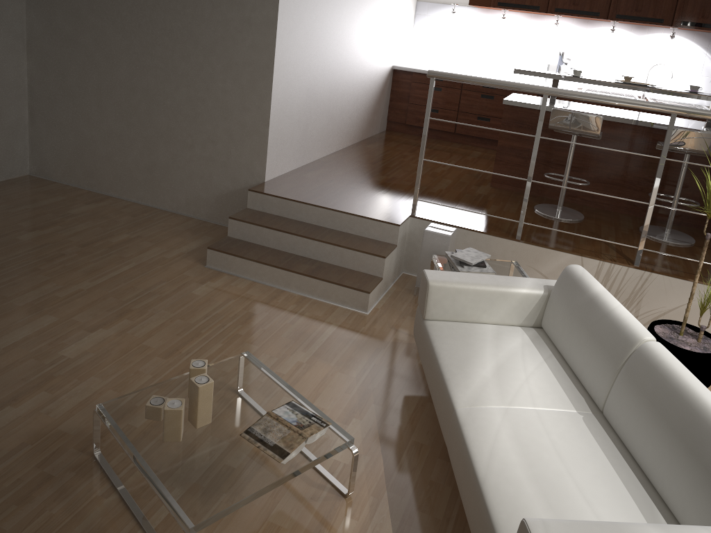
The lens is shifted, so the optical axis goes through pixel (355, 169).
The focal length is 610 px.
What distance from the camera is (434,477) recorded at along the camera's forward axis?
2.53 metres

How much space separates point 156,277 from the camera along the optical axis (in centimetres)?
400

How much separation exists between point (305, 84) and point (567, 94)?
7.21 feet

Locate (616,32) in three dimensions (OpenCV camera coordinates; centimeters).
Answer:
(297, -156, 693)

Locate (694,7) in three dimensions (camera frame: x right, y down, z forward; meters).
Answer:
(3.38, -1.61, 6.06)

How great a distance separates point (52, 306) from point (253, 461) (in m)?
1.94

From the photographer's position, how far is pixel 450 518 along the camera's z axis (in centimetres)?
233

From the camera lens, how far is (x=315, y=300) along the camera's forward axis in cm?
394

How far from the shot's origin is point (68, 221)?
4.75m

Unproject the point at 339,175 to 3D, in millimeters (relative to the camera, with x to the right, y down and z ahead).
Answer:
(-140, 57, 5221)

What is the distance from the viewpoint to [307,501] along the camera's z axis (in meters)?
2.33

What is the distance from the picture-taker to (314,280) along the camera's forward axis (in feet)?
12.9

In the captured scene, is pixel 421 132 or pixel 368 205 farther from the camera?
pixel 421 132

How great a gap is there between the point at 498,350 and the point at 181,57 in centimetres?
338

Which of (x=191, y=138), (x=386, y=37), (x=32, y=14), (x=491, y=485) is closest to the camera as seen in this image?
(x=491, y=485)

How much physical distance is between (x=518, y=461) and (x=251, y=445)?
954 millimetres

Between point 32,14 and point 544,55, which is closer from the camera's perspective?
point 32,14

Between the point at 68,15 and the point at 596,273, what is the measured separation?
4.66 meters

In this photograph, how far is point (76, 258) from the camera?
163 inches

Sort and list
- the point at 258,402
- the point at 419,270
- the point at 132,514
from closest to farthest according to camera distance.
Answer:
the point at 132,514 < the point at 258,402 < the point at 419,270

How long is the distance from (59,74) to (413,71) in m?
3.79

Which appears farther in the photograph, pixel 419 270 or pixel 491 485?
pixel 419 270

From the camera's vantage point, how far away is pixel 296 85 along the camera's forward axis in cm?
500
